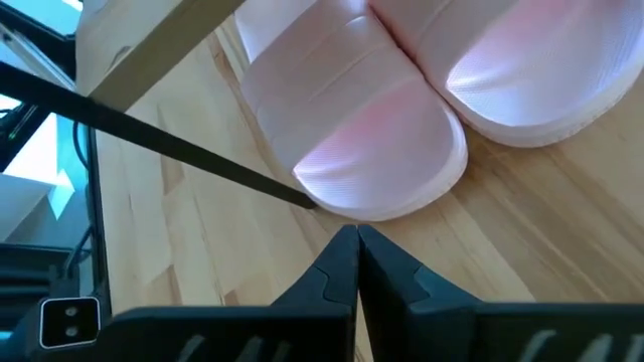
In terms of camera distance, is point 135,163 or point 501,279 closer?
point 501,279

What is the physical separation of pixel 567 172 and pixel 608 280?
0.165 ft

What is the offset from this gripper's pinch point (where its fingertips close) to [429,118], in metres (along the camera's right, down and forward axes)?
(0.041, -0.051, 0.057)

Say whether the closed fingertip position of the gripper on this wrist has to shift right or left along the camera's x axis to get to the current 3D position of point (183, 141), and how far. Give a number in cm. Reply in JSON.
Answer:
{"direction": "left", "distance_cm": 7.3}

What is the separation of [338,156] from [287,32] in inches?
3.04

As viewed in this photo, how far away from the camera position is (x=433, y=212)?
0.602 ft

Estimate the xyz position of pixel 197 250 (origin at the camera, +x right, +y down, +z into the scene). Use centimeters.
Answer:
(-10.9, 5.7, 27.1)

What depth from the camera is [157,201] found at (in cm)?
32.1

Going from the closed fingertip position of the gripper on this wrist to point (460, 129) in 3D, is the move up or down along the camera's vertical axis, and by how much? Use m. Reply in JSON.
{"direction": "up", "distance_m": 0.045}

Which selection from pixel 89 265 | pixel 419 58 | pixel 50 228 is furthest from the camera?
pixel 50 228

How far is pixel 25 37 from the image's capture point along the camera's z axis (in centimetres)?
45.7

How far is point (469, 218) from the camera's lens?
173 millimetres

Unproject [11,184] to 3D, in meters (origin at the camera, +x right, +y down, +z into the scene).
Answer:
(-2.426, 0.016, 2.472)

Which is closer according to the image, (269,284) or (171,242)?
(269,284)

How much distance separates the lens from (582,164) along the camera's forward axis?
154 millimetres

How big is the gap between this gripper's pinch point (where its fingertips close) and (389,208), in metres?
0.06

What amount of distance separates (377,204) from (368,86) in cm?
6.0

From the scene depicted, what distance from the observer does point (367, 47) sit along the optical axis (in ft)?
0.55

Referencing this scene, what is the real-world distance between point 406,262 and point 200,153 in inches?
4.38

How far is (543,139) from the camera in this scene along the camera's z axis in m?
0.14

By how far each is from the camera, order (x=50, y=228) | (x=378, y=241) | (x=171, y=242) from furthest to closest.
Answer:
(x=50, y=228), (x=171, y=242), (x=378, y=241)

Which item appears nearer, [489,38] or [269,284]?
[489,38]

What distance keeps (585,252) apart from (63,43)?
0.67 metres

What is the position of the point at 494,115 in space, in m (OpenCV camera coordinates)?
(0.077, -0.031, 0.150)

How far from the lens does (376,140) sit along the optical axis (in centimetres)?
17.7

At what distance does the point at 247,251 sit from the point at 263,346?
219 millimetres

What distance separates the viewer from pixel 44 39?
475 millimetres
